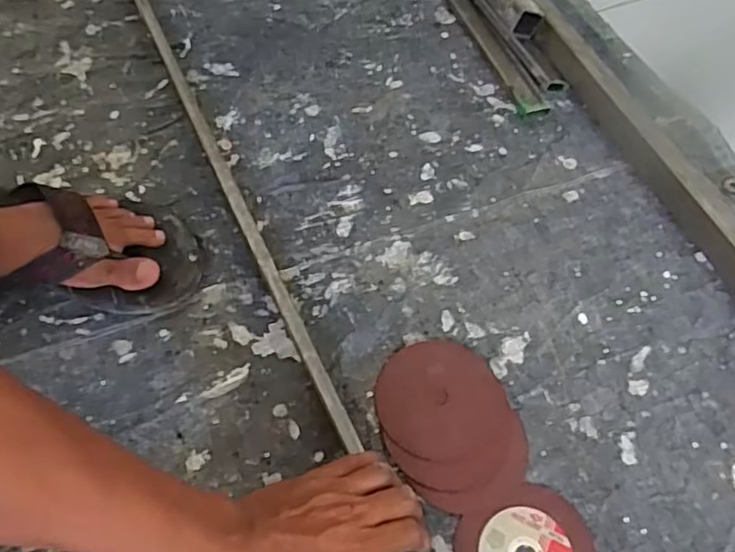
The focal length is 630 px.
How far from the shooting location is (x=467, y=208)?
645 mm

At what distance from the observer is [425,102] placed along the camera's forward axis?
731mm

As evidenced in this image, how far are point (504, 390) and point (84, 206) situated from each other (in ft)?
1.392

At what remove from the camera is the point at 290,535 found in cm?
40.7

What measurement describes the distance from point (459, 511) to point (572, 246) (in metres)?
0.279

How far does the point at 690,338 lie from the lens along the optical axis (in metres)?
0.570

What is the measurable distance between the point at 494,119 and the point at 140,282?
16.46 inches

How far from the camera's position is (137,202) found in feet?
2.138

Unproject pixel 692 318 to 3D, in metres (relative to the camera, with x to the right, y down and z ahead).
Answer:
(0.303, 0.040, 0.581)

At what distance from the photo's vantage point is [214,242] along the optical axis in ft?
2.025

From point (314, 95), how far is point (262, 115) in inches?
2.55

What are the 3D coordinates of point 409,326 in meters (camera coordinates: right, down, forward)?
(0.039, 0.045, 0.577)

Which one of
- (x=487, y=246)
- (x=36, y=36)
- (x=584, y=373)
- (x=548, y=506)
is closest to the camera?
(x=548, y=506)

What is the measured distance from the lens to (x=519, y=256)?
24.29 inches

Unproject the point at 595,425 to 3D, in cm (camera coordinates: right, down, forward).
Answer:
(19.1, 12.4, 52.6)

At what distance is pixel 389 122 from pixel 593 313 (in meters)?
0.307

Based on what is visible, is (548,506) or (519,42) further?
(519,42)

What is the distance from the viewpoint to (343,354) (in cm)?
55.8

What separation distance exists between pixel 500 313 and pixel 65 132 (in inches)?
19.78

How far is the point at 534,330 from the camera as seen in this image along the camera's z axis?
22.46 inches

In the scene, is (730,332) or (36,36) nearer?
(730,332)

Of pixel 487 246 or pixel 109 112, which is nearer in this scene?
pixel 487 246

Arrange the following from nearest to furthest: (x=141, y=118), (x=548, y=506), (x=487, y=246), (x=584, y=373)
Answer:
(x=548, y=506) → (x=584, y=373) → (x=487, y=246) → (x=141, y=118)
